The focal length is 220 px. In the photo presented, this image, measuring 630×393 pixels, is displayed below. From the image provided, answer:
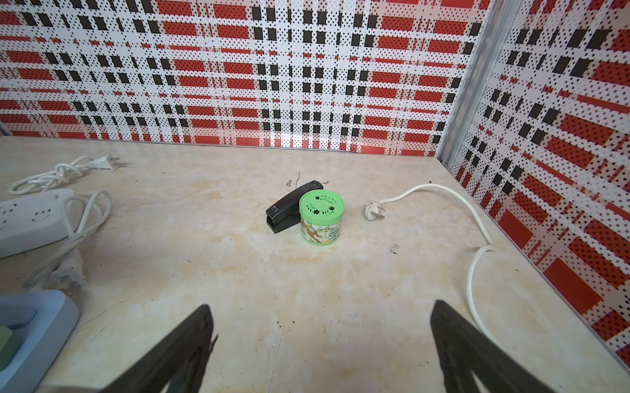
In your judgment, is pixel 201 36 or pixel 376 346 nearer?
pixel 376 346

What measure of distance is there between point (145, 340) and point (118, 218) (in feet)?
0.727

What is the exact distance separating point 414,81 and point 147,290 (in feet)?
2.090

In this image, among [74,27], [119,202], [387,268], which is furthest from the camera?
[74,27]

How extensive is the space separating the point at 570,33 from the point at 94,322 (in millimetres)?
736

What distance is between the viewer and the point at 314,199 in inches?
13.19

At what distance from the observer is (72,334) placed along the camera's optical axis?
0.732ft

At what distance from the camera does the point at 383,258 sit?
0.318 meters

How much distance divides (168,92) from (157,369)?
664 millimetres

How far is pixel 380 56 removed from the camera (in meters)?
0.516

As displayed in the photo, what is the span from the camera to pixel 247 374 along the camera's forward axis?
206 millimetres

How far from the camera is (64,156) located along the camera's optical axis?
49.2 cm

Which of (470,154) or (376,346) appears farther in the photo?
(470,154)

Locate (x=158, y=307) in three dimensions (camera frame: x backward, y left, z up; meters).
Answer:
(-0.248, 0.181, -0.122)

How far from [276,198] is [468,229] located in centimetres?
33.9

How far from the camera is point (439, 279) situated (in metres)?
0.296

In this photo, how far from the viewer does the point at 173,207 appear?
380 mm

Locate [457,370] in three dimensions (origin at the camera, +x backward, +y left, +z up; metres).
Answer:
(-0.079, -0.050, -0.061)

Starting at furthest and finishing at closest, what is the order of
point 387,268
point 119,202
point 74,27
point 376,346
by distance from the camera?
point 74,27
point 119,202
point 387,268
point 376,346

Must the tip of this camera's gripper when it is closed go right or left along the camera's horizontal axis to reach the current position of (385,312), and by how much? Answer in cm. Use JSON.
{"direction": "right", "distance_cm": 7.9}

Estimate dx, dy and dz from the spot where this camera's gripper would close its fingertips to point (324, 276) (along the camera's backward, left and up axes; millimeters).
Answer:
(-196, -8, -54)

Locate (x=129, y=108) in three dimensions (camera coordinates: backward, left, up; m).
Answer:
(-0.579, 0.501, 0.206)

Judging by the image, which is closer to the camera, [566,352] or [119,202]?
[566,352]

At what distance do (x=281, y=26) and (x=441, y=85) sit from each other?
0.403 meters

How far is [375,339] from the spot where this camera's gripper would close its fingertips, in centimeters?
18.1

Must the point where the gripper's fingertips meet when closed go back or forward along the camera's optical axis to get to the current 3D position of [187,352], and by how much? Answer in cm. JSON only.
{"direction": "back", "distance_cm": 1.7}

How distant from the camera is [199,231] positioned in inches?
13.34
